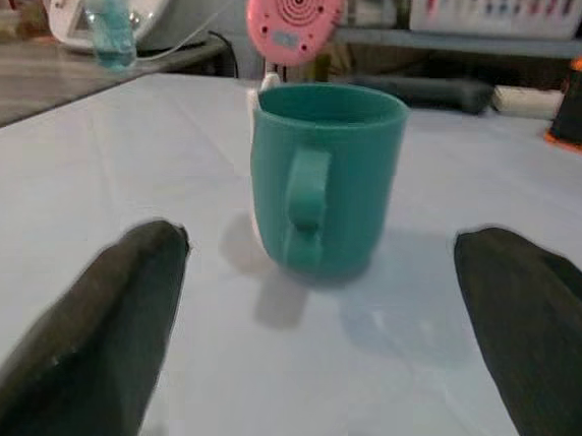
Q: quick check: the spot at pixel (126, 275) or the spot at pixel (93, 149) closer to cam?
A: The spot at pixel (126, 275)
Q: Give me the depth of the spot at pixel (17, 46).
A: 36.9 in
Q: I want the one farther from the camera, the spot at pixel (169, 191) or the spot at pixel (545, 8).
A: The spot at pixel (545, 8)
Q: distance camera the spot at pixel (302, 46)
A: 22.9 in
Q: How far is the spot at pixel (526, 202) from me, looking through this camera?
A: 13.0 in
